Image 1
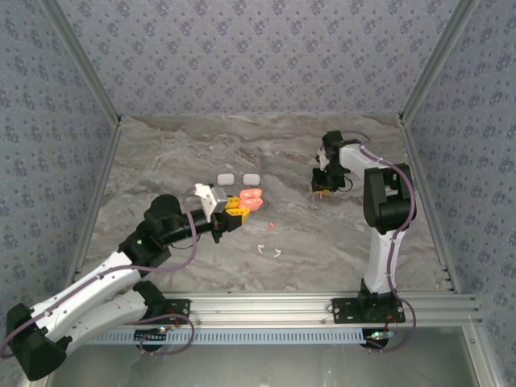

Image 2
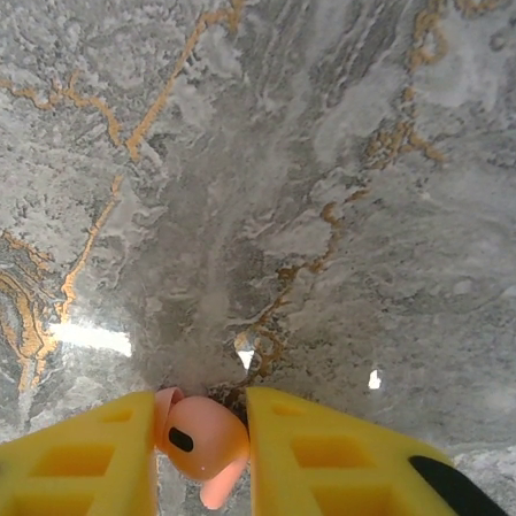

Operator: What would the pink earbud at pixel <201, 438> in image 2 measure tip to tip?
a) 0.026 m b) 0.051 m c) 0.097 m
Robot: a
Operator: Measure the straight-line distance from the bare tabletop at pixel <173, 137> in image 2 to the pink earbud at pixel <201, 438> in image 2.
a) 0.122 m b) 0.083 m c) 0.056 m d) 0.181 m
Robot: c
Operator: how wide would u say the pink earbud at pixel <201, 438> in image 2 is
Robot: 0.015 m.
